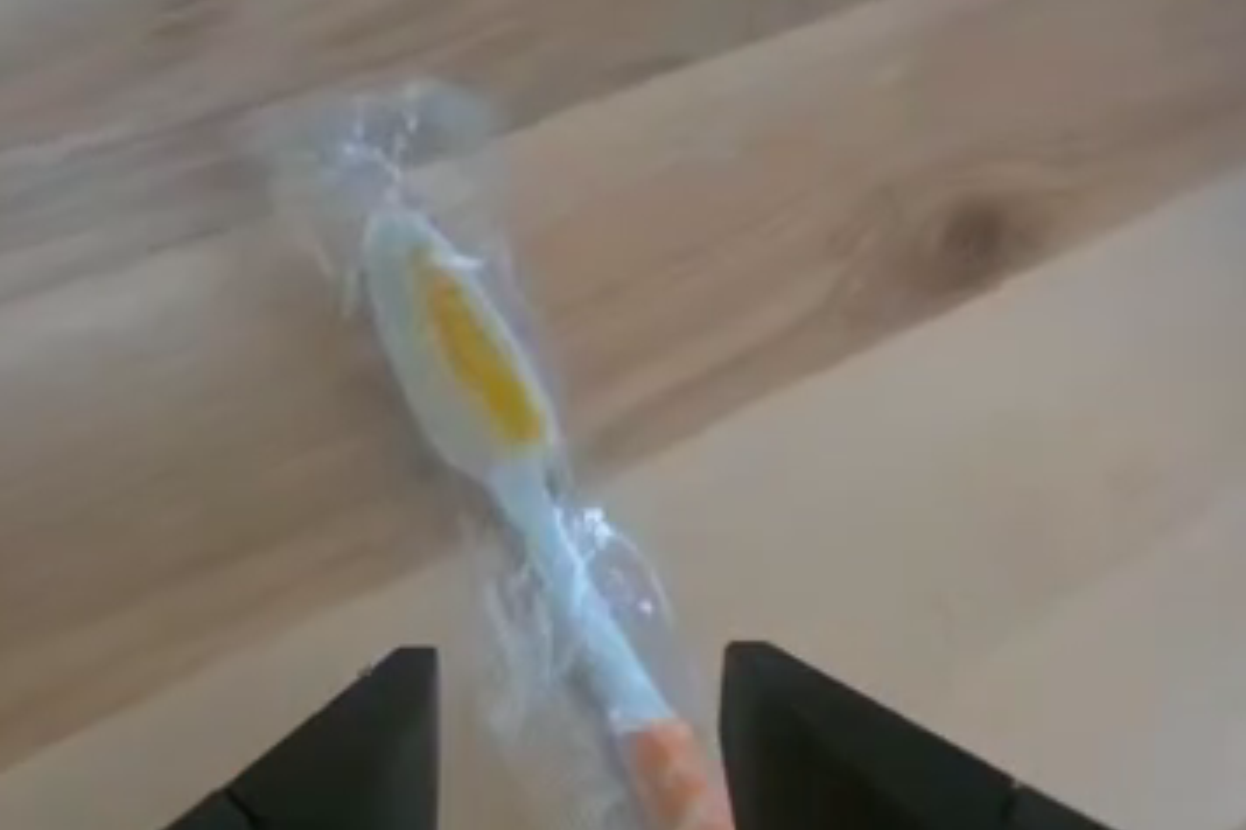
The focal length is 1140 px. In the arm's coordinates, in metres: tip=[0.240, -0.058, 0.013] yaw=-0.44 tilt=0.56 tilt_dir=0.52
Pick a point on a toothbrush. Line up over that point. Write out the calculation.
Toothbrush: at (463, 365)
Spot straight below the gripper: (505, 660)
Error right in the picture ≈ -0.005 m
Error up in the picture ≈ 0.035 m
Picture right, in the arm's axes = (cos(yaw), sin(yaw)) = (cos(-0.44), sin(-0.44)) = (0.905, -0.426)
Picture up, in the arm's axes = (-sin(yaw), cos(yaw)) = (0.426, 0.905)
Move = error right × picture right + error up × picture up = -0.005 × (0.905, -0.426) + 0.035 × (0.426, 0.905) = (0.010, 0.034) m
New position = tip + move = (0.240, -0.058) + (0.010, 0.034) = (0.250, -0.024) m
Length of the move = √(0.010² + 0.034²) = 0.035 m
Lined up before the move (within 0.02 m)? 0.035 ≥ 0.02, so no
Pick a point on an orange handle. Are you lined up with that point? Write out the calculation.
Orange handle: at (666, 758)
Spot straight below the gripper: (505, 660)
Error right in the picture ≈ 0.021 m
Error up in the picture ≈ -0.012 m
Picture right, in the arm's axes = (cos(yaw), sin(yaw)) = (cos(-0.44), sin(-0.44)) = (0.905, -0.426)
Picture up, in the arm's axes = (-sin(yaw), cos(yaw)) = (0.426, 0.905)
Move = error right × picture right + error up × picture up = 0.021 × (0.905, -0.426) + (-0.012) × (0.426, 0.905) = (0.014, -0.020) m
New position = tip + move = (0.240, -0.058) + (0.014, -0.020) = (0.254, -0.078) m
Length of the move = √(0.014² + (-0.020)²) = 0.024 m
Lined up (within 0.02 m)? 0.024 ≥ 0.02, so no
